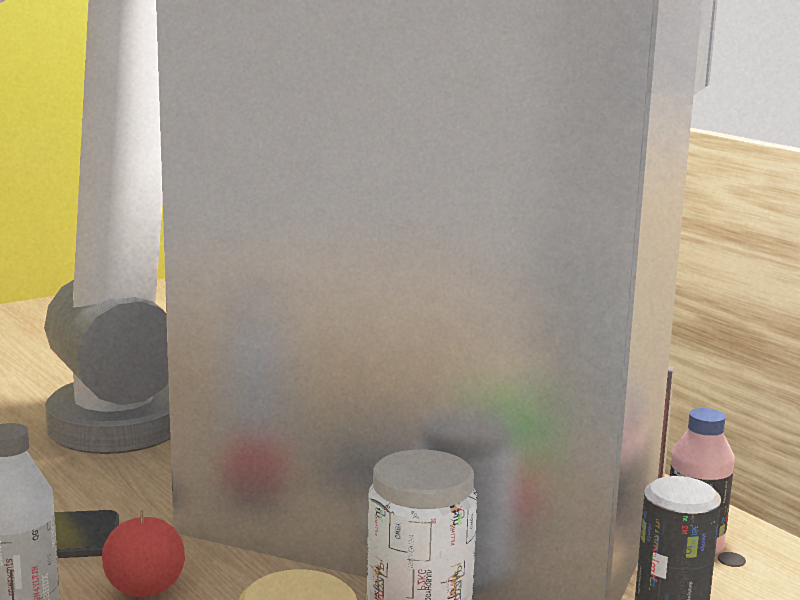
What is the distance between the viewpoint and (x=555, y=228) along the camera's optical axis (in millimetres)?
868

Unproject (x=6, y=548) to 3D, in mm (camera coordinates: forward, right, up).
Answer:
(865, -276, -174)

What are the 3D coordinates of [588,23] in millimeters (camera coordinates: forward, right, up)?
(821, 125, 184)

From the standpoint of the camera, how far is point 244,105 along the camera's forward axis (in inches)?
36.87

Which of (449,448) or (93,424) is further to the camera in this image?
(93,424)

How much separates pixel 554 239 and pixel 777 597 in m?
0.36

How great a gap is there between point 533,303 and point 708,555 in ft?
0.70

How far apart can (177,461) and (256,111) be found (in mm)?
315

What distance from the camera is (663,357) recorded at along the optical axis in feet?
3.35

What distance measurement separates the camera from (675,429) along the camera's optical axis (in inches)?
62.35

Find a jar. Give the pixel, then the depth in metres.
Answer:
(421, 527), 0.875 metres

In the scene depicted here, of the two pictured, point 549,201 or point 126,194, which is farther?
point 126,194

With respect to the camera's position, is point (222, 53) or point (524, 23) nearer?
point (524, 23)

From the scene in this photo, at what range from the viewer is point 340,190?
92.4 centimetres

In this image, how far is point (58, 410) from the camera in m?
1.24

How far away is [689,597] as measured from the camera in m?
0.87

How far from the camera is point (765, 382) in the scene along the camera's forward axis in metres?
1.45

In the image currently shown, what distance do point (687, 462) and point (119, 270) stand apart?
1.858ft
